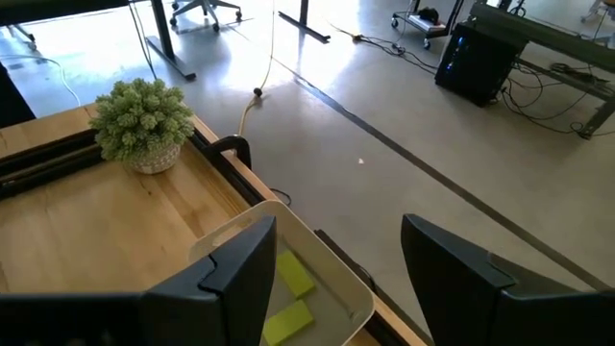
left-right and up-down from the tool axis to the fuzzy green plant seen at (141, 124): 26 centimeters to the left and 4 centimeters down
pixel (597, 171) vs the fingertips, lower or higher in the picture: higher
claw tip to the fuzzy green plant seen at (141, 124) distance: 44 centimeters
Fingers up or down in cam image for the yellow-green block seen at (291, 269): down
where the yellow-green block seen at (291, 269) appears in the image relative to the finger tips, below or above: below
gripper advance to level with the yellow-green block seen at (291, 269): 26 centimeters
